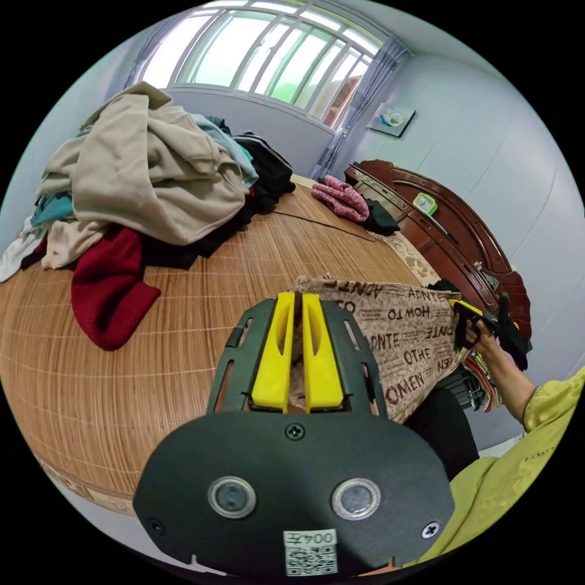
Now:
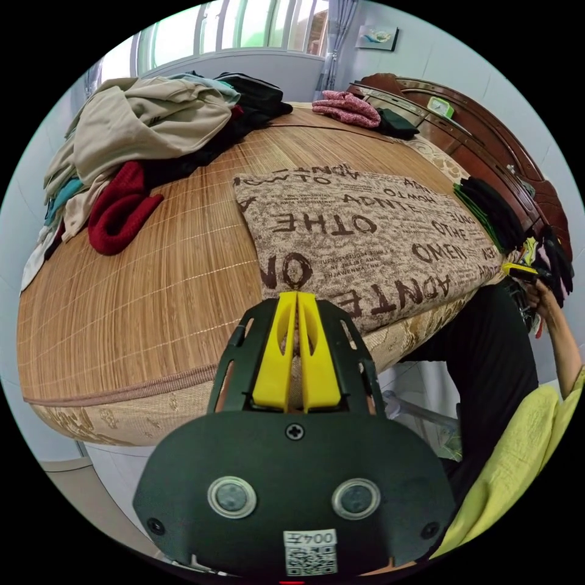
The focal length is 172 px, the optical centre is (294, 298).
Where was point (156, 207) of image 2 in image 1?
[152, 305]
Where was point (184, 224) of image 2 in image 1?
[188, 349]
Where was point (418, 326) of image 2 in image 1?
hidden
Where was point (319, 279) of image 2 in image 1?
hidden
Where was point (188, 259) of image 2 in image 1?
[199, 399]
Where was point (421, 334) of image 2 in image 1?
hidden
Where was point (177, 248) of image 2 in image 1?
[184, 381]
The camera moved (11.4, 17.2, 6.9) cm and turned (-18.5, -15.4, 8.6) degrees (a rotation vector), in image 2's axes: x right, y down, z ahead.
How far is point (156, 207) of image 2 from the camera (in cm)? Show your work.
Match in image 1: (152, 305)
Lens distortion: too large to triangulate
Depth by eye ≈ 31.5 cm
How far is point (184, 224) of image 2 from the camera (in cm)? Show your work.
Match in image 1: (188, 349)
Lens distortion: too large to triangulate
Depth by eye ≈ 29.5 cm
